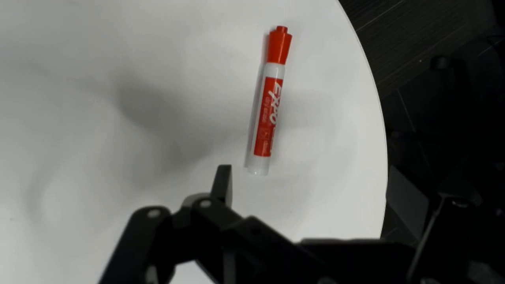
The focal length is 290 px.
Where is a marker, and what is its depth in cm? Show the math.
Position in the image: (279, 38)
Opposite edges: (256, 174), (282, 26)
Size in pixels = √((282 − 256)² + (174 − 26)²) = 150 px
Physical size ≈ 11.9 cm
Distance = focal length × physical size ÷ size in pixels = 290 × 11.9 ÷ 150 = 23.0 cm
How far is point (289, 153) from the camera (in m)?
0.262
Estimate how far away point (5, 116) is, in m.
0.204
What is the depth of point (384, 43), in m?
1.032
